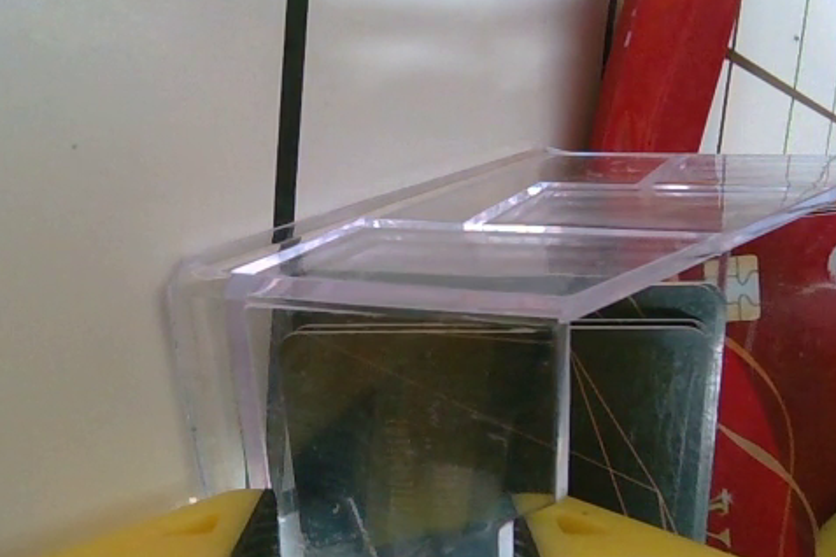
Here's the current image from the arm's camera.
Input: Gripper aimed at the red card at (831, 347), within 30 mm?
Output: no
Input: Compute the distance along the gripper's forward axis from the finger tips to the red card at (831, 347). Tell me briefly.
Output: Approx. 19 mm.
